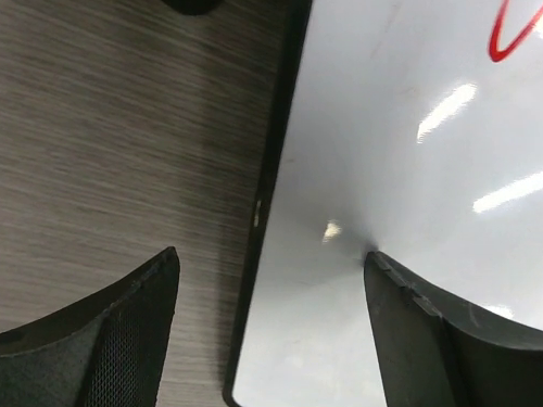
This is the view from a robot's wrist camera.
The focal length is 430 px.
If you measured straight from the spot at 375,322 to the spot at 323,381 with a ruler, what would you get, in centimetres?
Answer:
6.4
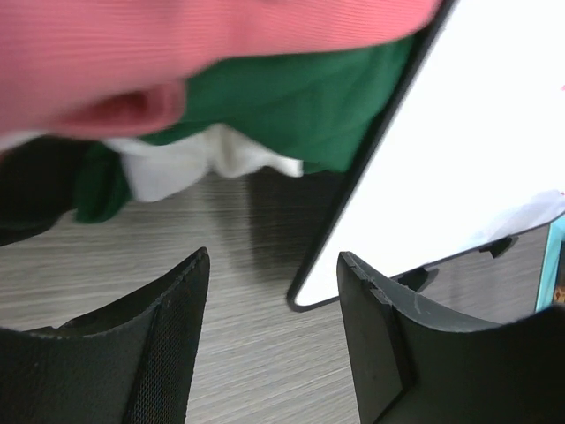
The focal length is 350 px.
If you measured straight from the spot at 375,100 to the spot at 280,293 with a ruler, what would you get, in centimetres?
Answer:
16.5
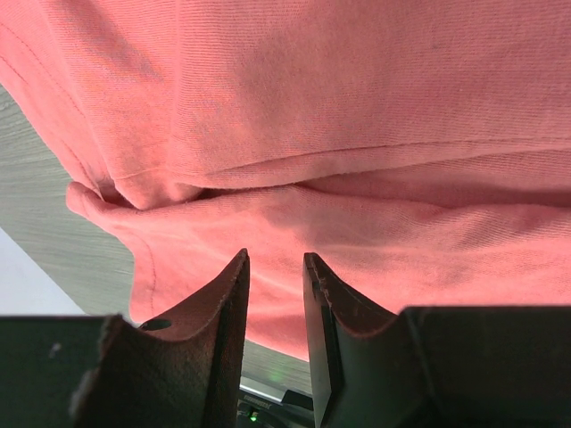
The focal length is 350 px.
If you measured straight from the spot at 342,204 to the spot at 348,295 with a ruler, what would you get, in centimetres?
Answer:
4.4
